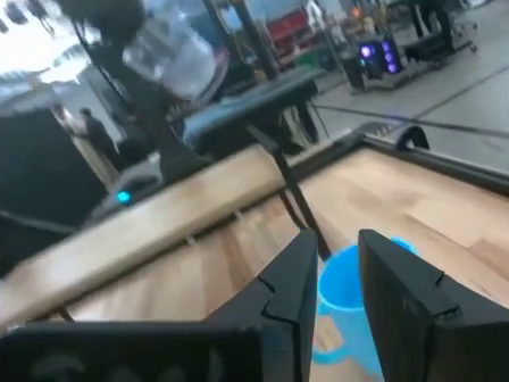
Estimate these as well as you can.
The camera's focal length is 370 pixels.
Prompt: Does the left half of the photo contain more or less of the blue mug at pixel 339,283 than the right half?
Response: less

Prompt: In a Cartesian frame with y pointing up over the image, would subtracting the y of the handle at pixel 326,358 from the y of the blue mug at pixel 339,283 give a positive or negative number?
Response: positive

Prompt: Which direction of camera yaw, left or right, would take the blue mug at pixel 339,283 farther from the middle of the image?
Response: left

